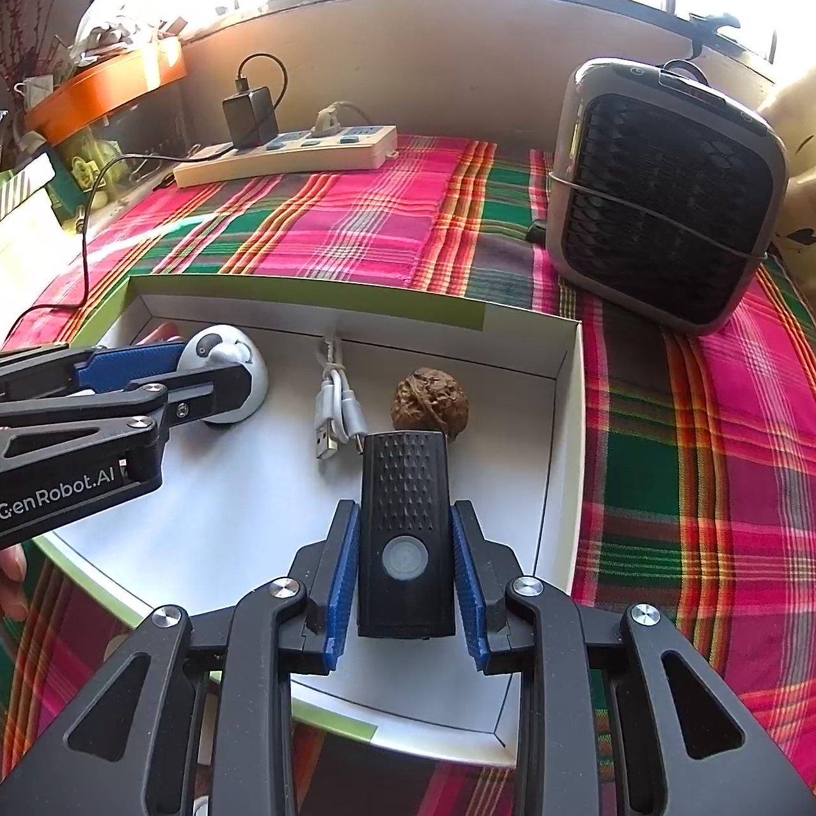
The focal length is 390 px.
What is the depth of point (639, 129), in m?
0.111
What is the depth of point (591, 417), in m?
0.153
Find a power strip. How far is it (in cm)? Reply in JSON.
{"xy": [359, 148], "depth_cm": 29.1}
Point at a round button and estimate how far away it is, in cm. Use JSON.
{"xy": [405, 557], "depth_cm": 10.4}
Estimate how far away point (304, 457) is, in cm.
14.9
